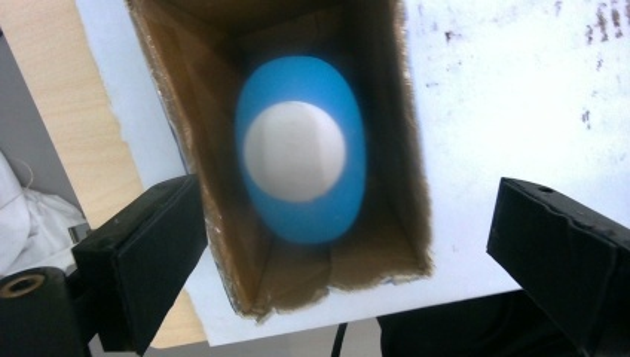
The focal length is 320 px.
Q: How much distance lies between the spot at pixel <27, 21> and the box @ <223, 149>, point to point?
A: 27.8 centimeters.
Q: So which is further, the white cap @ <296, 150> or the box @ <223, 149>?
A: The box.
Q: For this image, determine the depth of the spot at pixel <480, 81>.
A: 27.7 centimeters.
